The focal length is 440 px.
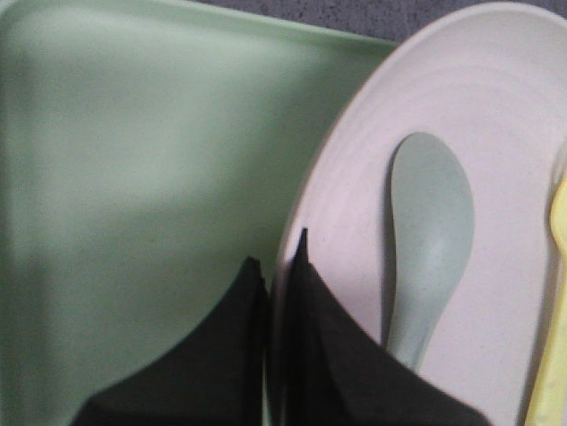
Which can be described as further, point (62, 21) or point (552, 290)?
point (552, 290)

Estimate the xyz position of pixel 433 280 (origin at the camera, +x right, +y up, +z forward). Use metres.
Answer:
(0.065, -0.029, 0.194)

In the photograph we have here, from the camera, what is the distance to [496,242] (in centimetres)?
21.3

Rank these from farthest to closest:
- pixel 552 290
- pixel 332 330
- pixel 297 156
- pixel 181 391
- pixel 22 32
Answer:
pixel 552 290 → pixel 297 156 → pixel 22 32 → pixel 332 330 → pixel 181 391

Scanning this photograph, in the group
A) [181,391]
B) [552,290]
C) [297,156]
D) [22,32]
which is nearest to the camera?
[181,391]

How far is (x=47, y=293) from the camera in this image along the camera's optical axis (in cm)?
14.3

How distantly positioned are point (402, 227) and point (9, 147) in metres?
0.147

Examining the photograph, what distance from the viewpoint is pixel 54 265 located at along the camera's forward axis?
0.475 feet

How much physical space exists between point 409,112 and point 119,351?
14.0 centimetres

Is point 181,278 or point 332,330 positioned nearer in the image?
point 332,330

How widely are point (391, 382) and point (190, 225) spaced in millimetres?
117

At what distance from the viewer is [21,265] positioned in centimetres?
13.9

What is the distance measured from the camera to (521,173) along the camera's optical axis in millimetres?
216

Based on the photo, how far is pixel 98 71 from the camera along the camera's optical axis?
15.8cm

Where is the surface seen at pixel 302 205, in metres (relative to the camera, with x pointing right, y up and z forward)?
(0.005, 0.002, 0.124)

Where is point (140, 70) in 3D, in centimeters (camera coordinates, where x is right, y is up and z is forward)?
(-5.5, 5.5, 16.7)

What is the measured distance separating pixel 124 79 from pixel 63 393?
10.9cm

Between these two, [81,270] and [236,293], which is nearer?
[236,293]

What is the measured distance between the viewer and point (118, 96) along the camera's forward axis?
0.161 m

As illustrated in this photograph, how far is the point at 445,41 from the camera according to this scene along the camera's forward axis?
15.7cm

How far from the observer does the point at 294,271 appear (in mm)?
114

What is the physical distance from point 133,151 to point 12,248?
5.1 centimetres

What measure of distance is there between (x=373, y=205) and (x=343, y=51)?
94mm
